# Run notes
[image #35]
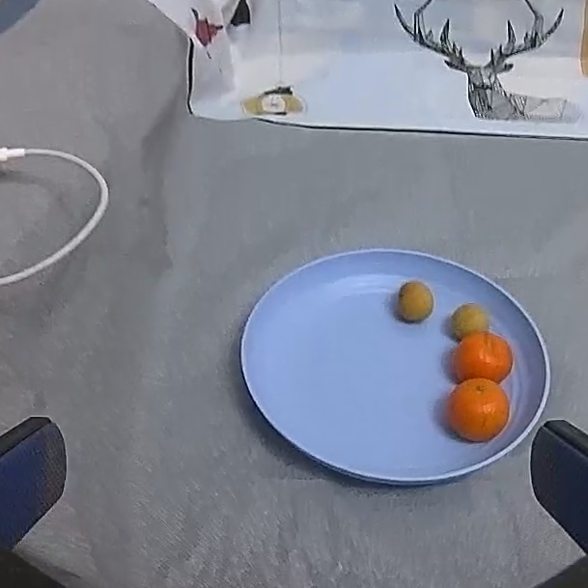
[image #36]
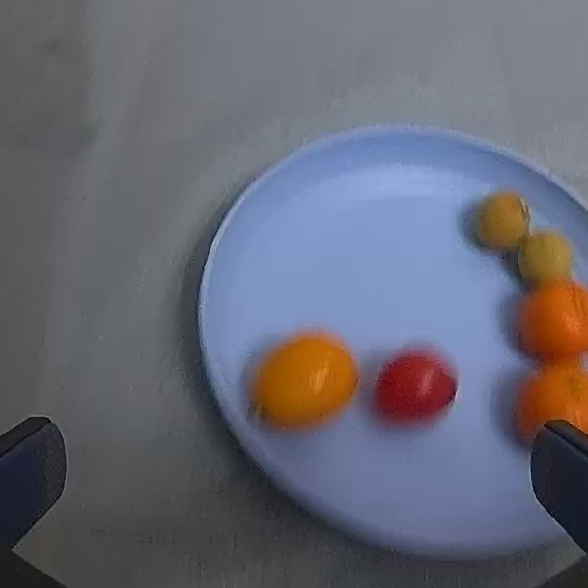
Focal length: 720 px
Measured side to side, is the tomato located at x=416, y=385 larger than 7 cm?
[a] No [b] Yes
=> a
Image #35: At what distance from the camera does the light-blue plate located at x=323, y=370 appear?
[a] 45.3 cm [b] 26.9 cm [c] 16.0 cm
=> a
